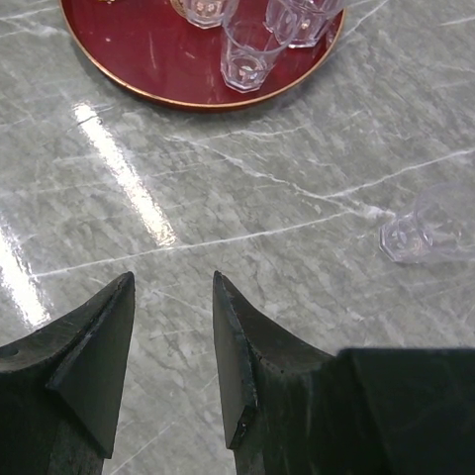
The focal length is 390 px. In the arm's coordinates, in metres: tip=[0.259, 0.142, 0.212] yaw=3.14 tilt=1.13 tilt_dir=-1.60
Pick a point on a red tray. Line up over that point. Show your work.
Red tray: at (140, 42)
Going straight down, the gripper lands at: (170, 313)
Gap right in the image: about -0.036 m
Gap up in the image: about 0.279 m
Image right, in the arm's axes = (cos(yaw), sin(yaw)) = (cos(3.14), sin(3.14)) = (-1.000, 0.002)
Image up, in the arm's axes = (-sin(yaw), cos(yaw)) = (-0.002, -1.000)
Move = gap right * image right + gap up * image up = -0.036 * (-1.000, 0.002) + 0.279 * (-0.002, -1.000) = (0.035, -0.279) m
New position = tip + move = (0.259, 0.142) + (0.035, -0.279) = (0.294, -0.137) m
Distance to move = sqrt(0.035^2 + (-0.279)^2) = 0.281 m
Lined up before moving (within 0.02 m)? 0.281 >= 0.02, so no
